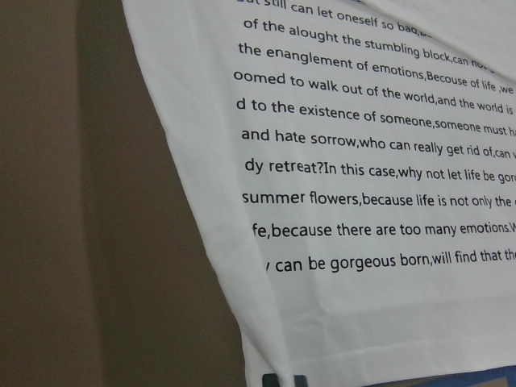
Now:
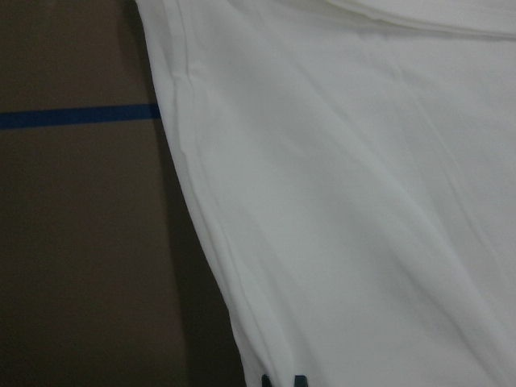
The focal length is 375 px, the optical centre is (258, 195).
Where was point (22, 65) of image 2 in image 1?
out of view
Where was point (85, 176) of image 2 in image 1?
out of view
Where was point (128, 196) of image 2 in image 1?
out of view
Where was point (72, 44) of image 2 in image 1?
out of view
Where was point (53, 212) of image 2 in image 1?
out of view
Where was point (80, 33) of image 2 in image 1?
out of view
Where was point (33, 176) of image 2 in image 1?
out of view
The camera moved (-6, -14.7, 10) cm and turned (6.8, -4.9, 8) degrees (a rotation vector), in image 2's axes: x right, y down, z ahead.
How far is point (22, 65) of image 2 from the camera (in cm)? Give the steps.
Same point in image 1: out of view, so can't triangulate
Depth by eye ≈ 21.2 cm
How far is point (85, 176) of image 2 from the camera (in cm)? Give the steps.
Same point in image 1: out of view, so can't triangulate
Depth by eye ≈ 19.6 cm
